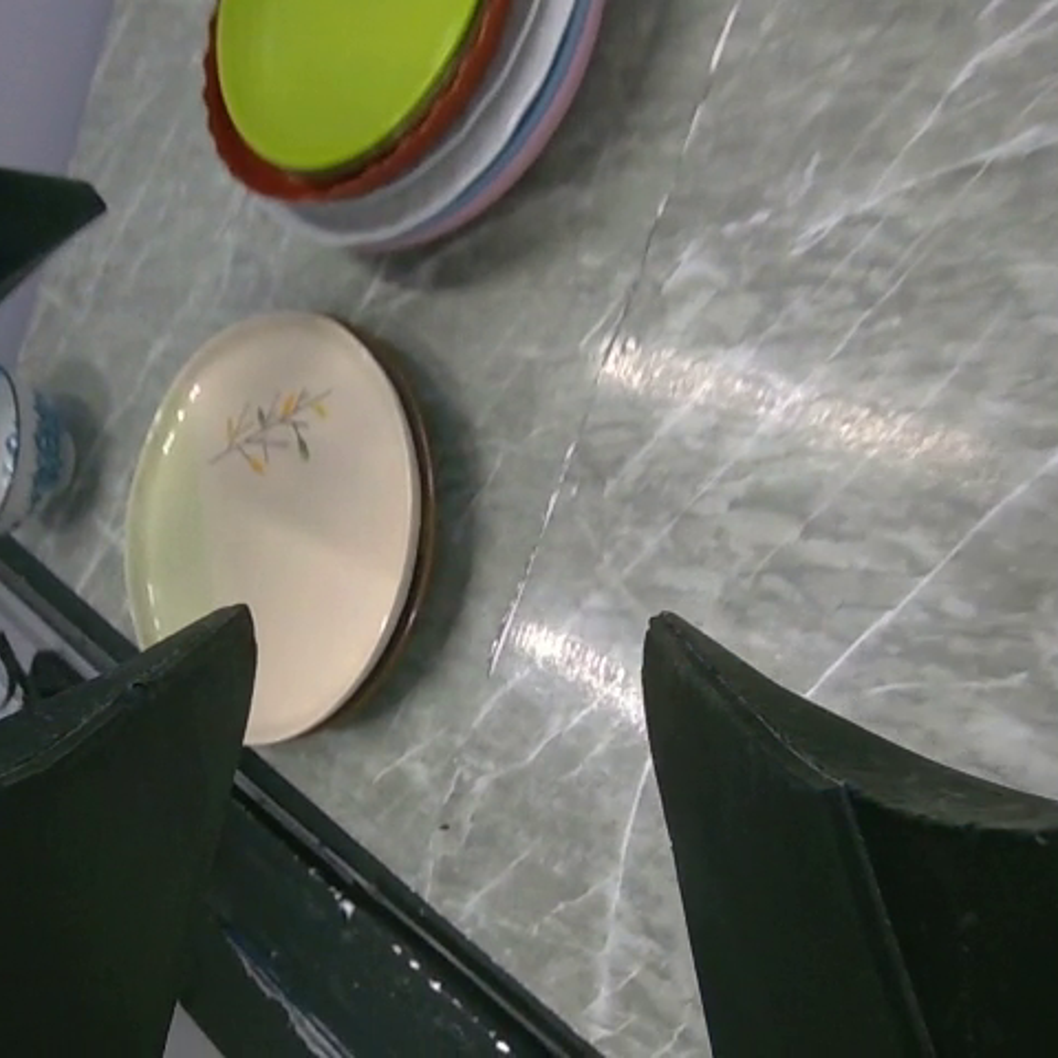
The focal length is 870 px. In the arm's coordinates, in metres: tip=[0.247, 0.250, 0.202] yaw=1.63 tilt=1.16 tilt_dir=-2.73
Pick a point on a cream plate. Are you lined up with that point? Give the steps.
Cream plate: at (276, 494)
Spot straight below the gripper: (805, 646)
Offset right in the image: about -0.238 m
Offset up in the image: about 0.076 m
Image right, in the arm's axes = (cos(yaw), sin(yaw)) = (cos(1.63), sin(1.63)) = (-0.059, 0.998)
Image up, in the arm's axes = (-sin(yaw), cos(yaw)) = (-0.998, -0.059)
Move = offset right * image right + offset up * image up = -0.238 * (-0.059, 0.998) + 0.076 * (-0.998, -0.059) = (-0.062, -0.242) m
New position = tip + move = (0.247, 0.250) + (-0.062, -0.242) = (0.185, 0.008) m
Distance to move = sqrt((-0.062)^2 + (-0.242)^2) = 0.250 m
Lined up (within 0.02 m)? 0.250 >= 0.02, so no
